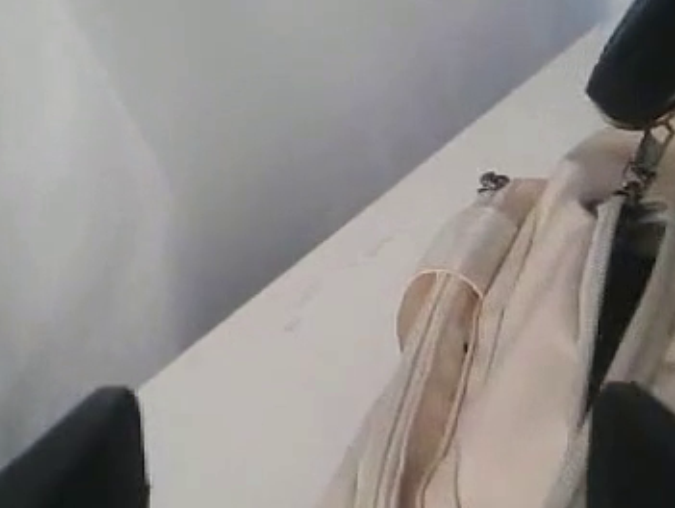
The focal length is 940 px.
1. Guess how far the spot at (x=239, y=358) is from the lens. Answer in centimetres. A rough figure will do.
about 53 cm
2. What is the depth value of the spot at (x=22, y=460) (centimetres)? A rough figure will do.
about 10 cm
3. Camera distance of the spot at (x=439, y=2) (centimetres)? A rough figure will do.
about 67 cm
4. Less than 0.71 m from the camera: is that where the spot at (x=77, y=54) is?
yep
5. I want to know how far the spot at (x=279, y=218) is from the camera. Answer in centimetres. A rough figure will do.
about 64 cm
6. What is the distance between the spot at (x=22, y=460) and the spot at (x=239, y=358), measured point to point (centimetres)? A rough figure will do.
about 44 cm
